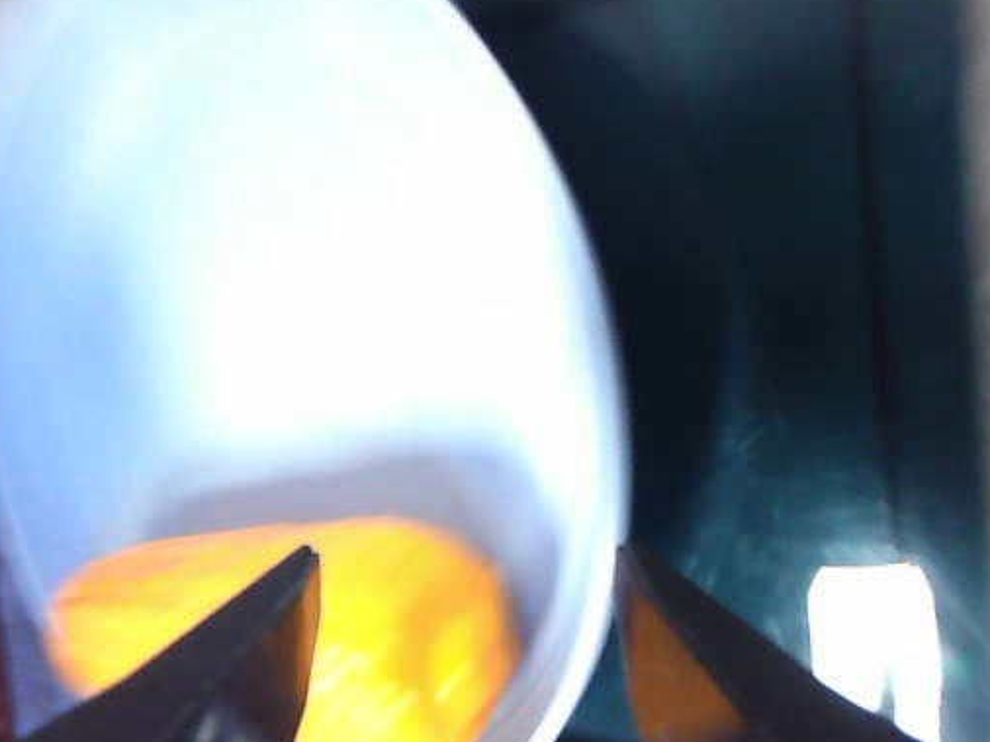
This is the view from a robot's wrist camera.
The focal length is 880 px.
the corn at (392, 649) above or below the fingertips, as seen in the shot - below
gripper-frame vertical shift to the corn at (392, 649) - down 3.0 cm
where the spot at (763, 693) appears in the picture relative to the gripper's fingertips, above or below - below
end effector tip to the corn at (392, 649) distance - 3.9 cm
